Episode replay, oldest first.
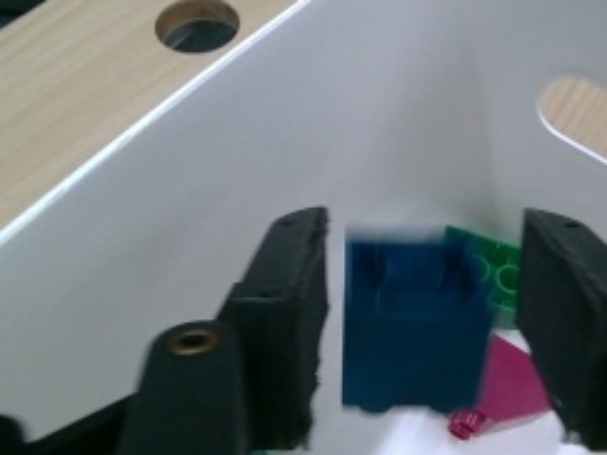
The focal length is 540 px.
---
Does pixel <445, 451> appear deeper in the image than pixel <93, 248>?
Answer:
Yes
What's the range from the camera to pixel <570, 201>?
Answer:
It's about 19.0 cm away.
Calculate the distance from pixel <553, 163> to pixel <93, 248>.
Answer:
~15.0 cm
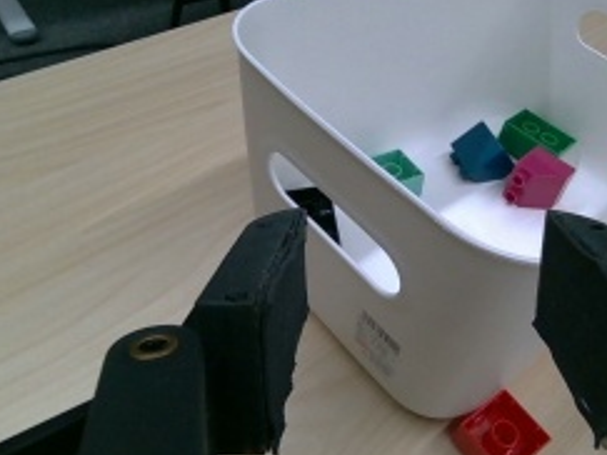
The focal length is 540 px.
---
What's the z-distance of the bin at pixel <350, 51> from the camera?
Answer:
Maybe 29.9 cm.
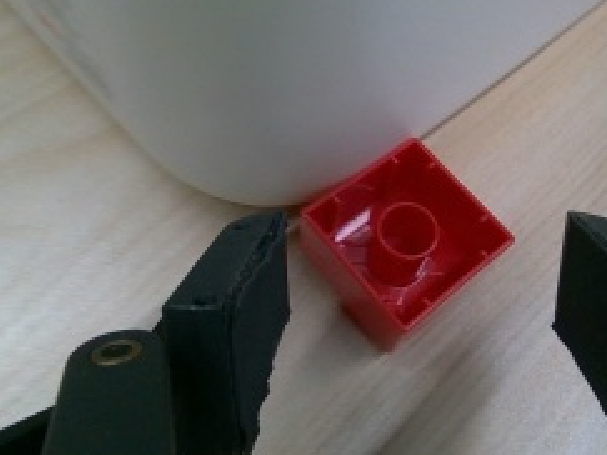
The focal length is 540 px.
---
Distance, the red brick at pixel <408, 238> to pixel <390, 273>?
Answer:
Around 0.9 cm.
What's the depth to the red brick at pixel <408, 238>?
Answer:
It's roughly 11.4 cm from the lens.
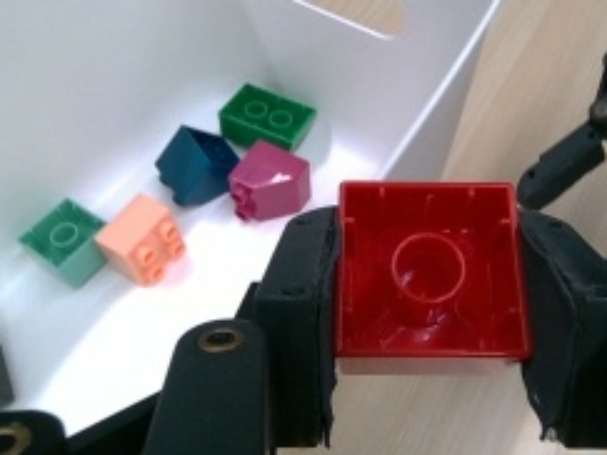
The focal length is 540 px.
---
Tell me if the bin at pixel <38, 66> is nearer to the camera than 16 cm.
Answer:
No
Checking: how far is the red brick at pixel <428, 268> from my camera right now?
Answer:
Estimated at 9.4 cm.
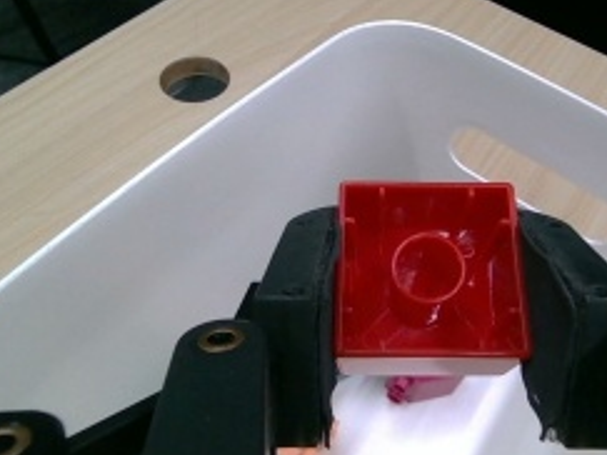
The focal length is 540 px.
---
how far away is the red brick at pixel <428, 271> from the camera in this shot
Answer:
Approximately 9.5 cm.
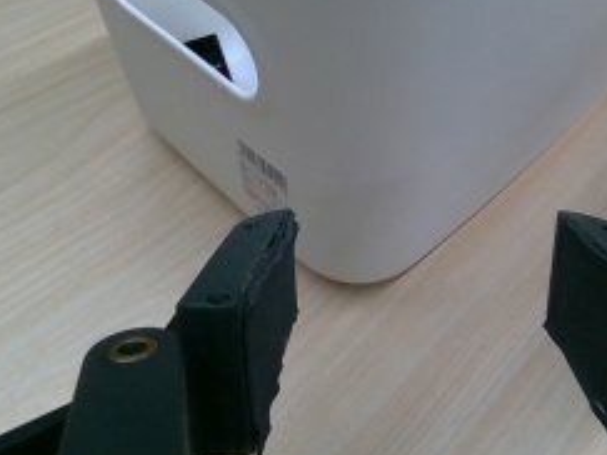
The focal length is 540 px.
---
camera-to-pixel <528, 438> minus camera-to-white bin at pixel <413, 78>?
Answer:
Pixel <528, 438> sits 5.7 cm further back.
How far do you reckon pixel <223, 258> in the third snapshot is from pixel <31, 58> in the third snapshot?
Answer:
It comes to 10.5 cm.
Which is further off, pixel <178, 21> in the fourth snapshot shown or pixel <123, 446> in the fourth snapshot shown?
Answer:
The farther one is pixel <178, 21> in the fourth snapshot shown.
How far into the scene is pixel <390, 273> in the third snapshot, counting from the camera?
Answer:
Somewhere near 11.0 cm.
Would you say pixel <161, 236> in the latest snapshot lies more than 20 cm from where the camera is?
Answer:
Yes
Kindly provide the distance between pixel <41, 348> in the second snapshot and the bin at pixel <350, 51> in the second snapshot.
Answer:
Close to 22.6 cm.
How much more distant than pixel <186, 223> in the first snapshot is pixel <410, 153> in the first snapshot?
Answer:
6.3 cm more distance.
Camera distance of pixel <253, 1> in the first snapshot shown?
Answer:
Roughly 34.5 cm.
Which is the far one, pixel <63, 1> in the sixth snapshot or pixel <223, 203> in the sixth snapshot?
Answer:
The more distant is pixel <63, 1> in the sixth snapshot.
